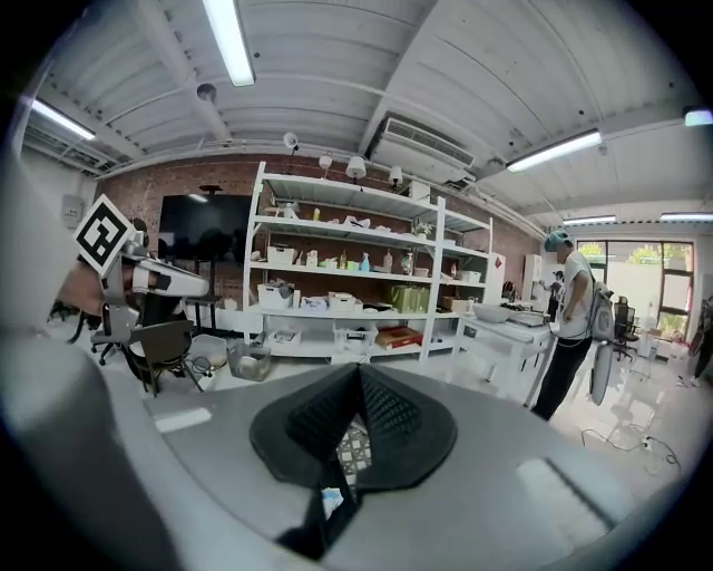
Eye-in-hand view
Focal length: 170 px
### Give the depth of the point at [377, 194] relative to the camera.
approx. 1.575 m

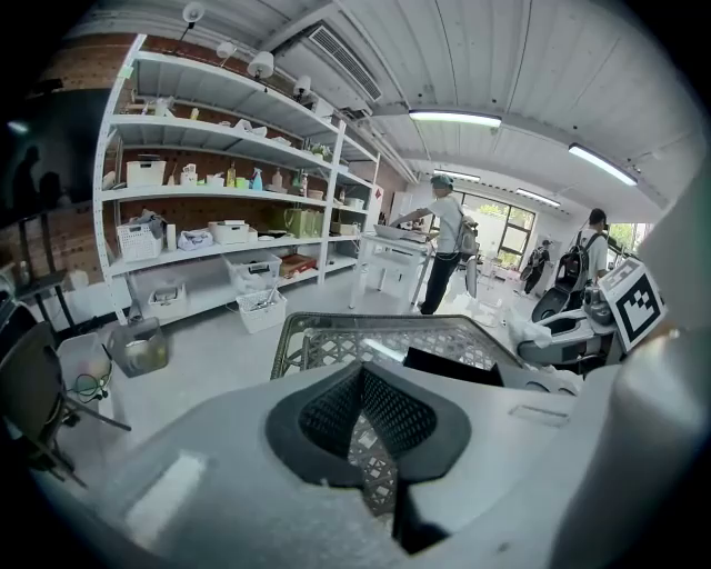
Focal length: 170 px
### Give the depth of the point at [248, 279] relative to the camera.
approx. 1.228 m

